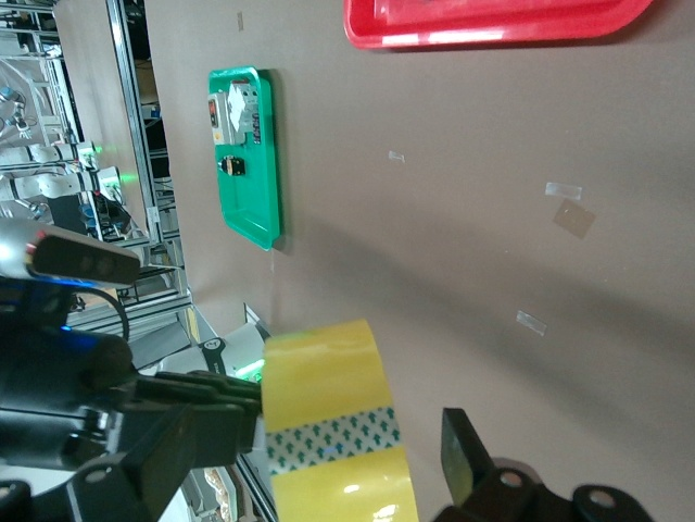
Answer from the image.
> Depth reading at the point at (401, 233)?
I'd say 534 mm.
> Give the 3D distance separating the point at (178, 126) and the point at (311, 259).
approx 771 mm
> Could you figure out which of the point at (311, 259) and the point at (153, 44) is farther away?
The point at (153, 44) sits farther back.
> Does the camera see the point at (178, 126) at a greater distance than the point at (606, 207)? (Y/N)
Y.
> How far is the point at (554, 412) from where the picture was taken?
About 408 mm from the camera.
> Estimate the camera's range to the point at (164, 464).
The point at (164, 464) sits about 125 mm away.
